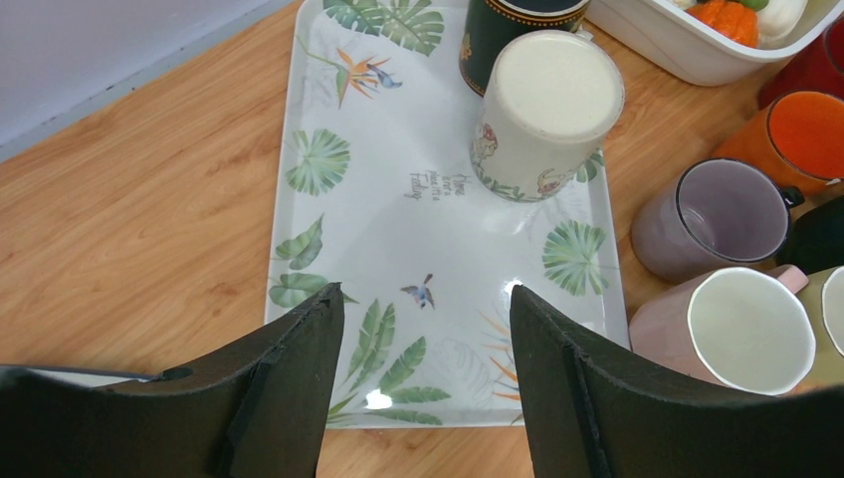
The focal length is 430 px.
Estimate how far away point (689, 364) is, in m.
0.283
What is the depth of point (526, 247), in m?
0.399
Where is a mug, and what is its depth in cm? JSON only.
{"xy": [722, 329], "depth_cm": 32.1}
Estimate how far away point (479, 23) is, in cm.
37.8
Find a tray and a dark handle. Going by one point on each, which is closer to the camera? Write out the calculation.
Tray: pixel (394, 226), depth ≈ 39.9 cm
Dark handle: pixel (792, 196), depth ≈ 35.0 cm
Comparison: 35.0 < 39.9
Closer to the camera: dark handle
